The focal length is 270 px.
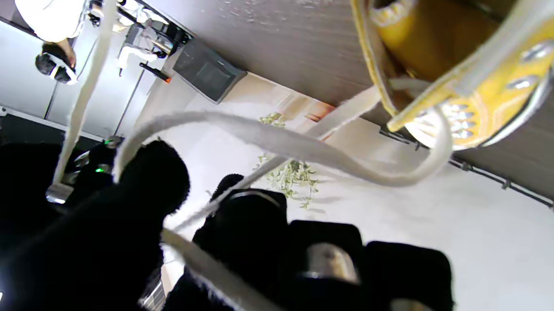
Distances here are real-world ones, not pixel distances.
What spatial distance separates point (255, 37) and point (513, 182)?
0.415 metres

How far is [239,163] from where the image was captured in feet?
2.019

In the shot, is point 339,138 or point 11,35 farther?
point 11,35

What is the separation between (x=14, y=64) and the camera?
8.909ft

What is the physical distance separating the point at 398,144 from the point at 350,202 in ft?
0.398

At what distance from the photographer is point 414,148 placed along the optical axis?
1.439 feet

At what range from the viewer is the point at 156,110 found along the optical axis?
0.875 m

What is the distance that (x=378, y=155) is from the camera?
459 millimetres

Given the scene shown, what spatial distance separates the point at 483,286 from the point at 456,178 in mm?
138

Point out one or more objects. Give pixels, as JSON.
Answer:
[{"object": "white lace", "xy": [294, 145]}]

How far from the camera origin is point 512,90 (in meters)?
0.110

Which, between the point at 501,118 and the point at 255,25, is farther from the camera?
the point at 255,25

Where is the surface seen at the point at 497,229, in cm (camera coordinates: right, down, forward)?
(26.6, 9.0, 33.8)

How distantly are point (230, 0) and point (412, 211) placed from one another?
38.2cm

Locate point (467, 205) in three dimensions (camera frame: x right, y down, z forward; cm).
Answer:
(24.7, 6.6, 36.5)

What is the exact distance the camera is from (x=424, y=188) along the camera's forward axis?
399 mm

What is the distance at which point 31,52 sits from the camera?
2702 millimetres
